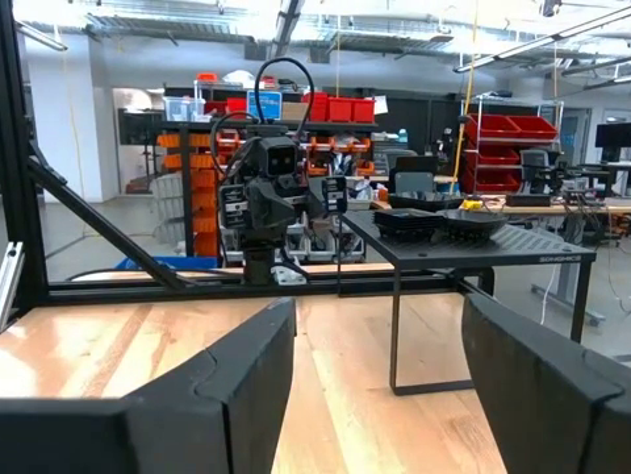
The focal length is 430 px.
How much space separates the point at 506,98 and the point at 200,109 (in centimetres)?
375.0

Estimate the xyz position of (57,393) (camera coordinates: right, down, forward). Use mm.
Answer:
(-274, 166, 462)

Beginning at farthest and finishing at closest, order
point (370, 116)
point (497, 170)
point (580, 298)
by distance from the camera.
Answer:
point (497, 170), point (370, 116), point (580, 298)

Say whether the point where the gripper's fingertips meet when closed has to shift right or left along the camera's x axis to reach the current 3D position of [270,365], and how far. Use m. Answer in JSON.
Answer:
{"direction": "left", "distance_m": 0.024}

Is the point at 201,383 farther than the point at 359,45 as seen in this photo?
No

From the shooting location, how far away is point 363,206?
2322 mm

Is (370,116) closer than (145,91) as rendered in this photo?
Yes

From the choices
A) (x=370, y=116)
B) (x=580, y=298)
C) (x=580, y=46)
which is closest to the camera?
(x=580, y=298)

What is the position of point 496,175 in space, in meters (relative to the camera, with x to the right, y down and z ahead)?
(1.699, -0.571, 3.916)

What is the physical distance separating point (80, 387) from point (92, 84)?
17.696 ft

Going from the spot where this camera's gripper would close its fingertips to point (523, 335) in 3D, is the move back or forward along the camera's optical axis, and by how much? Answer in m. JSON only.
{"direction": "back", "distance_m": 0.030}

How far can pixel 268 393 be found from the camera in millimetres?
79

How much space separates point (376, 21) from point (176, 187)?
3247 mm

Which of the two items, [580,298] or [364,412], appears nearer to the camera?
[364,412]

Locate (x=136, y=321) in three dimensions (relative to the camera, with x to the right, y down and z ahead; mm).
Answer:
(-268, 127, 647)

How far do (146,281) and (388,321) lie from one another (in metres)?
0.438

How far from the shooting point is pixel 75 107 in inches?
195.78

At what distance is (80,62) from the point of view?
16.168ft

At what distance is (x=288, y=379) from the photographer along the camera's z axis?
3.73 inches

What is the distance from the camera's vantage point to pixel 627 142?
4091 millimetres

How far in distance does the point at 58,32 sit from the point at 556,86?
18.357 feet

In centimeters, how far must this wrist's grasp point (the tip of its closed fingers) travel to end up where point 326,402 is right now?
37.1

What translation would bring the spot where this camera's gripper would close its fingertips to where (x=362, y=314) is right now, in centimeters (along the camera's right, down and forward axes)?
(6.0, 10.4, 57.0)

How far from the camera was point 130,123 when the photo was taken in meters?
5.055

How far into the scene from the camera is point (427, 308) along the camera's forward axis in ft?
2.314

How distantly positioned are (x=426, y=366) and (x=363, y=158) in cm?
200.6

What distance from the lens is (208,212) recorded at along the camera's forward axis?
8.818 ft
